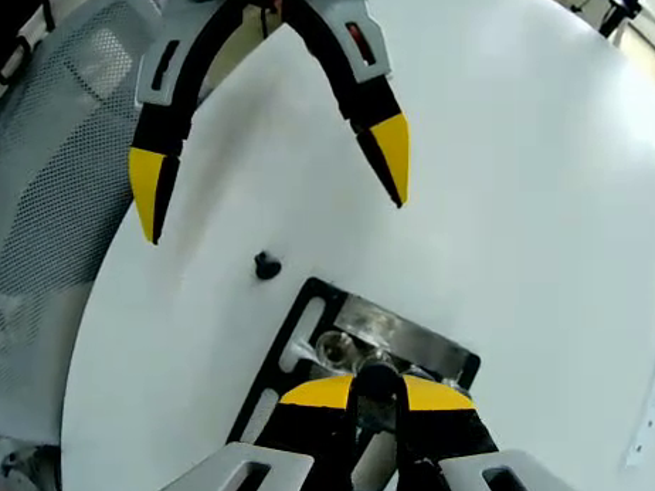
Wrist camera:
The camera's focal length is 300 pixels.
**the depth at the spot at pixel (121,190)?
1) 10 in
2) 14 in
3) 20 in**
1

**the depth at the spot at pixel (278,236)?
1) 9 in
2) 5 in**
1

**the depth at the spot at pixel (477,87)?
1) 3 in
2) 19 in
3) 5 in
4) 10 in**
4

**the depth at the spot at pixel (523,73)?
1) 16 in
2) 37 in
3) 10 in
4) 24 in**
3

**the depth at the spot at pixel (406,29)?
1) 5 in
2) 11 in
3) 21 in**
2

**the depth at the spot at pixel (169,44)?
1) 3 in
2) 4 in**
2

